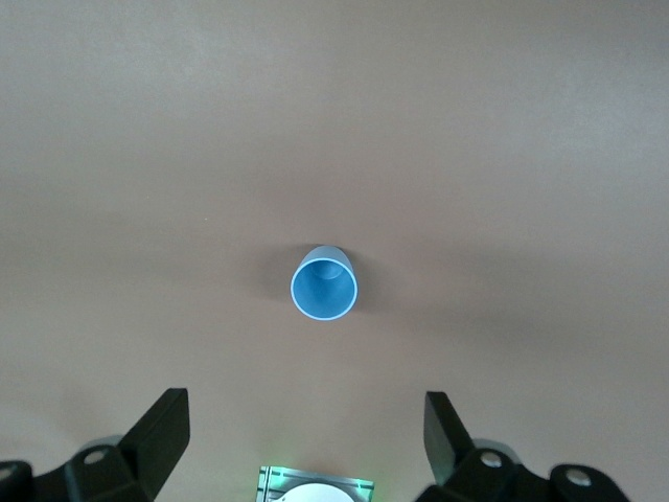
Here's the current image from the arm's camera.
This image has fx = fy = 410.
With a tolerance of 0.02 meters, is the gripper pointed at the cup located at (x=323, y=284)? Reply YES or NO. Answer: NO.
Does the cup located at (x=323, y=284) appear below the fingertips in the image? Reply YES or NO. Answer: NO.
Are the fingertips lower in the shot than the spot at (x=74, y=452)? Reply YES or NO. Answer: NO.
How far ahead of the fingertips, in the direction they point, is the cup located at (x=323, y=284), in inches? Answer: About 15.7 inches, forward only.
